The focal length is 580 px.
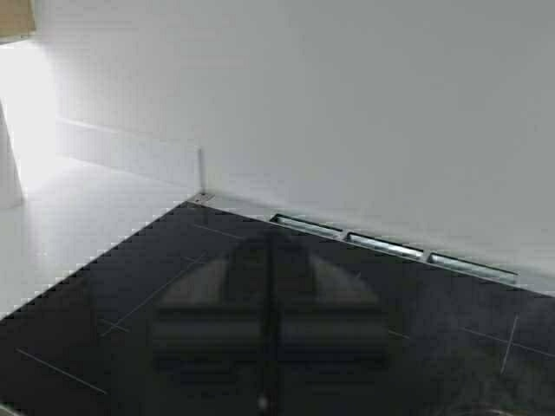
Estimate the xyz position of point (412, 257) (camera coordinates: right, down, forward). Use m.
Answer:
(0.220, 0.053, 0.949)

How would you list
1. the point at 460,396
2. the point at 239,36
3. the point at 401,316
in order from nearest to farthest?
the point at 460,396
the point at 401,316
the point at 239,36

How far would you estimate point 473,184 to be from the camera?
89.2 centimetres

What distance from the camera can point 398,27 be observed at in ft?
2.725

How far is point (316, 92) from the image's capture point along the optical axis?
0.934m

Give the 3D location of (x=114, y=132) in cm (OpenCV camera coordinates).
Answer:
(-32.6, -18.7, 115.9)

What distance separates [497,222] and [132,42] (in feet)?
2.301

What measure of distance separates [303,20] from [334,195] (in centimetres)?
29.6

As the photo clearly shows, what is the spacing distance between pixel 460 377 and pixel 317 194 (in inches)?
16.97

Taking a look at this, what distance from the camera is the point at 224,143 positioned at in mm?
1059

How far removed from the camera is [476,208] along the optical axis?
909 mm

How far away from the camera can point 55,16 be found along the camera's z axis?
109.6cm

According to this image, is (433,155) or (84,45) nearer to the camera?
(433,155)

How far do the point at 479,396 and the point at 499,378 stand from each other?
0.047 metres

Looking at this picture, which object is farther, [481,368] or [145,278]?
[145,278]

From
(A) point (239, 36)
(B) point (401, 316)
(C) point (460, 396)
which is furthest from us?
(A) point (239, 36)

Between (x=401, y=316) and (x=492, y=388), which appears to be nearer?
(x=492, y=388)

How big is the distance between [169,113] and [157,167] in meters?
0.123

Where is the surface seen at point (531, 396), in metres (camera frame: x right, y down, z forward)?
(0.295, 0.200, 0.674)

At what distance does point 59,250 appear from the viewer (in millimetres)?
942

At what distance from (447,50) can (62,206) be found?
0.723 meters

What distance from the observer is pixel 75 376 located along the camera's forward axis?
2.262 ft

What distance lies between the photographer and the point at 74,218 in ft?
3.395
